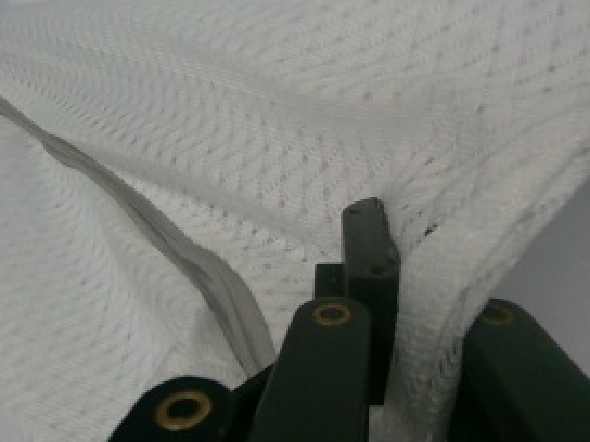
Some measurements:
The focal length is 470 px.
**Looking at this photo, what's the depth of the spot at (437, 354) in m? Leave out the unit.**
0.071

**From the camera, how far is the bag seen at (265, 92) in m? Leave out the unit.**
0.170

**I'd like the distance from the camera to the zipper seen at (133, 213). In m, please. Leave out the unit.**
0.182

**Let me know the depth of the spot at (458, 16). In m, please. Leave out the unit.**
0.137

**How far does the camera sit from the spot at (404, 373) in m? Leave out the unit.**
0.078

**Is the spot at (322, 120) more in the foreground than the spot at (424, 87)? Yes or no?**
no

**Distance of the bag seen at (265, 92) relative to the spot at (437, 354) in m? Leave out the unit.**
0.124

